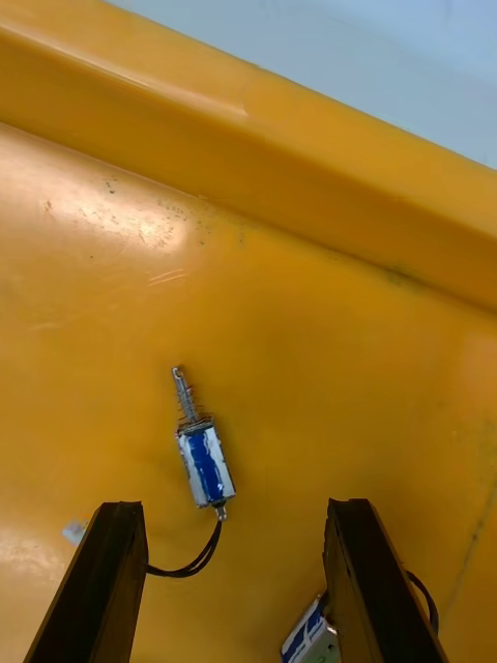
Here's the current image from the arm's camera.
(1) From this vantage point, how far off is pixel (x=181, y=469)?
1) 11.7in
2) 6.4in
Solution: 2
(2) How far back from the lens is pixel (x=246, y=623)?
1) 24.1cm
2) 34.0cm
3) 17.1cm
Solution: 3
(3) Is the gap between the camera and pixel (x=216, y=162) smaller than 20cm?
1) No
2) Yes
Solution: 2
